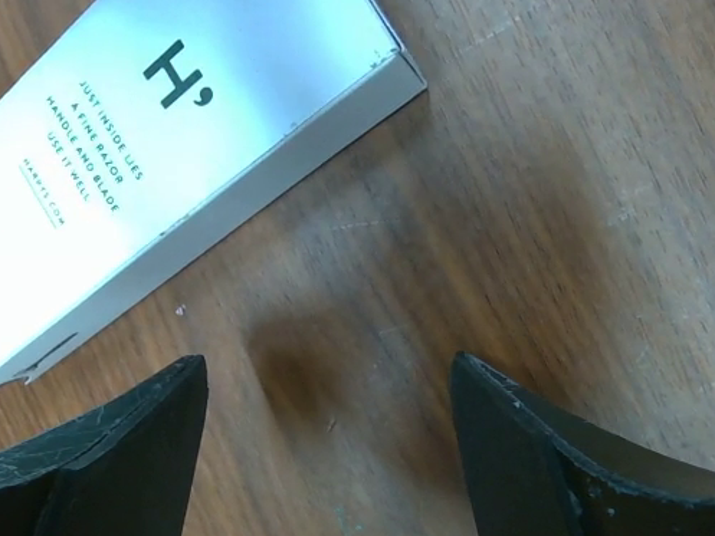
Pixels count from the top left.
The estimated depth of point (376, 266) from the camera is 15.6 cm.
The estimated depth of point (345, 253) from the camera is 15.8 cm.
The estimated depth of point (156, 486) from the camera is 10.4 cm.
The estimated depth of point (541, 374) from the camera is 14.7 cm.
